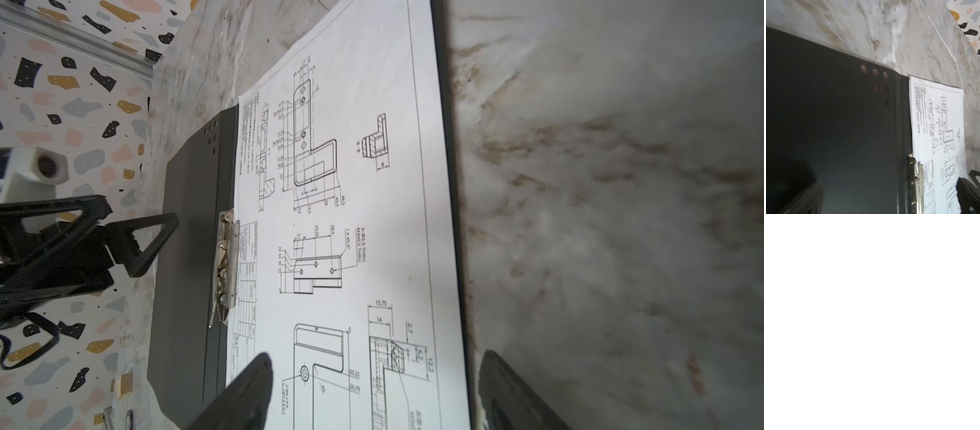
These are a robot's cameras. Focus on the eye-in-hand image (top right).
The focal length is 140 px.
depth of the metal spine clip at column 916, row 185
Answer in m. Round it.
0.18
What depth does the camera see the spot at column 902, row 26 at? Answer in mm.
197
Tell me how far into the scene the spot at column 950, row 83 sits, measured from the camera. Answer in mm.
292
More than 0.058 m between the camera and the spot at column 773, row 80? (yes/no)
yes
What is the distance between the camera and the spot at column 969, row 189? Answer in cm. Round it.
7
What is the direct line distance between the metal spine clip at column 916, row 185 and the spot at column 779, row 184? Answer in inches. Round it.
6
